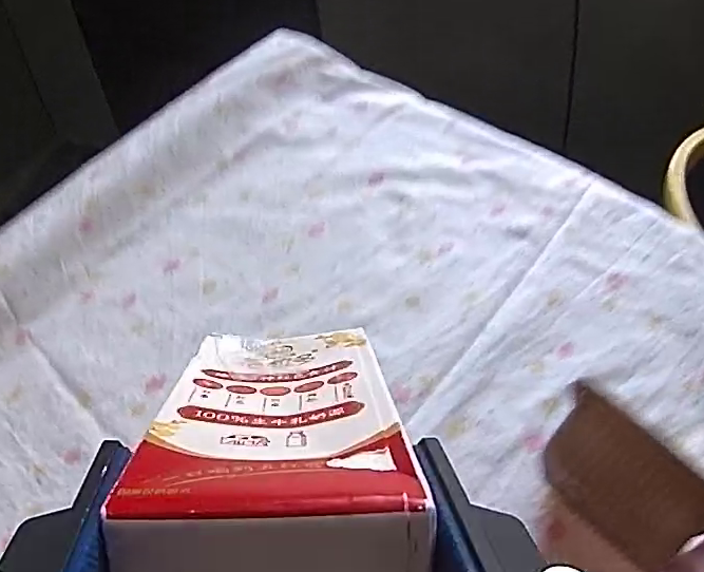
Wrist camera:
[request] Can you tell me which is farther away, the spot at [291, 160] or the spot at [667, 65]? Answer in a sentence.
[reply] My answer is the spot at [667, 65].
[request] Can you tell me which is farther away, the spot at [67, 21] or the spot at [361, 242]? Answer in a sentence.
[reply] My answer is the spot at [67, 21].
[request] Can you tell me which is farther away, the spot at [281, 214] or the spot at [347, 422]? Answer in a sentence.
[reply] My answer is the spot at [281, 214].
[request] I'm wondering how far the spot at [347, 422] is from the spot at [67, 21]. Tell me briefly.
[reply] Roughly 138.7cm in a straight line.
